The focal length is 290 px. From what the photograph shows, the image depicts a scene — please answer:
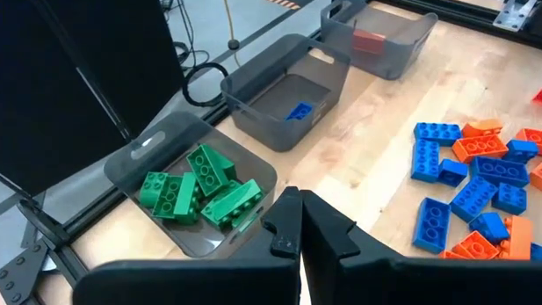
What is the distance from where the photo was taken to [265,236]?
0.068 metres

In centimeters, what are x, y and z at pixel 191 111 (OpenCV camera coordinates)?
(-46.4, -24.2, 167.3)

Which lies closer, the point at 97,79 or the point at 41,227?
the point at 41,227

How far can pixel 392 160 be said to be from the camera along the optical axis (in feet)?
1.445

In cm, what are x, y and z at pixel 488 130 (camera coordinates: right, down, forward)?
(33.3, -3.4, 43.0)

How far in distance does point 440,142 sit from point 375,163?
110 millimetres

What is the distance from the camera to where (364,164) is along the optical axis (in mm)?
437

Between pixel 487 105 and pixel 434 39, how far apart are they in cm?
21.8

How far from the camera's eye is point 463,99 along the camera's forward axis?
1.694 ft

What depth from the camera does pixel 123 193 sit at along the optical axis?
413mm

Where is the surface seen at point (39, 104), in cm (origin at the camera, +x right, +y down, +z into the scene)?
(-93.7, -19.5, 114.3)

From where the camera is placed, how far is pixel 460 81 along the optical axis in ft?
1.796

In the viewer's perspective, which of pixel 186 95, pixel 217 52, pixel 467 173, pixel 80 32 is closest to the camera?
pixel 467 173

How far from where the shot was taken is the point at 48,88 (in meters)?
1.128

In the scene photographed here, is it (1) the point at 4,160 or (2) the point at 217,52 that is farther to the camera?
(2) the point at 217,52

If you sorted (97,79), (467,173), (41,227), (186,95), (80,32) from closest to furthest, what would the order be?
(41,227), (467,173), (80,32), (97,79), (186,95)

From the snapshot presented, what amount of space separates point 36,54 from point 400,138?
1.259 meters

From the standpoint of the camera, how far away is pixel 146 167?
0.417 m

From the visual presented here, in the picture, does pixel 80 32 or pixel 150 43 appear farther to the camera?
pixel 150 43

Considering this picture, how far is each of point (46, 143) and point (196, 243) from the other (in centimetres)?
127.5

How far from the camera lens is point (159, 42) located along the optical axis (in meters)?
1.495

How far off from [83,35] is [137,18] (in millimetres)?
288

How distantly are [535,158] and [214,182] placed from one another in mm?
478
